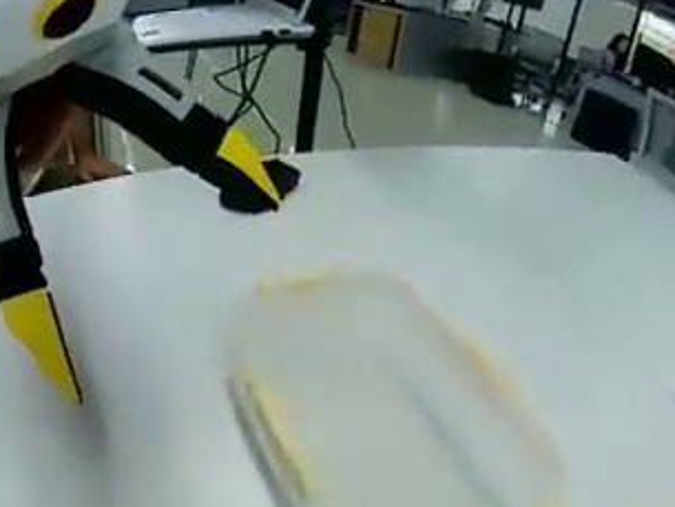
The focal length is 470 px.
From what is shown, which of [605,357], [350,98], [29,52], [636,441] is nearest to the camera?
[29,52]

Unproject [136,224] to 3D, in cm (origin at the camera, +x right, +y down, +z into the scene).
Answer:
(-19.3, -3.1, 42.0)

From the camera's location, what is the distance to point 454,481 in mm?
242

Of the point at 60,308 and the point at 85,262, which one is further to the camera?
the point at 85,262

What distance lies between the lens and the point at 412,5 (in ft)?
15.471

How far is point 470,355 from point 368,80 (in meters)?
4.145

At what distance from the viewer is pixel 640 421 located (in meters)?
0.291

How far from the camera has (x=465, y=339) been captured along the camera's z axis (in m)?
0.346

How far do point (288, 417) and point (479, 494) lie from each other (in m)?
0.123

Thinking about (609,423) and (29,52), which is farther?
(609,423)

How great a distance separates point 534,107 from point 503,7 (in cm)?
132.1

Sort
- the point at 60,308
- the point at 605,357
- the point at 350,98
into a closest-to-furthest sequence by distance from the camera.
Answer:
1. the point at 60,308
2. the point at 605,357
3. the point at 350,98

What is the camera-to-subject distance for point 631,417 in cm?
29.3

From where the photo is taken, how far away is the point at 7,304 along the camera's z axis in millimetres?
146

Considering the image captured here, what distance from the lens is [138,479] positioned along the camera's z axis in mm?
218

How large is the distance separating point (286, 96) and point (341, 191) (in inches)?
106.24

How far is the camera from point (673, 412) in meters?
0.299

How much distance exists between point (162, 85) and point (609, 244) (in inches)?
21.46

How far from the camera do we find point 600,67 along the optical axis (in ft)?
11.782

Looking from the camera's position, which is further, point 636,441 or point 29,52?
point 636,441

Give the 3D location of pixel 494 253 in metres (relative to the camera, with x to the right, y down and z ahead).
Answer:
(0.161, -0.002, 0.461)

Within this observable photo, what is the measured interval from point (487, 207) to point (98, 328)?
445mm

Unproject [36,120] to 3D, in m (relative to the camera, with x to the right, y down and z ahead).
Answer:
(-0.149, -0.069, 0.190)
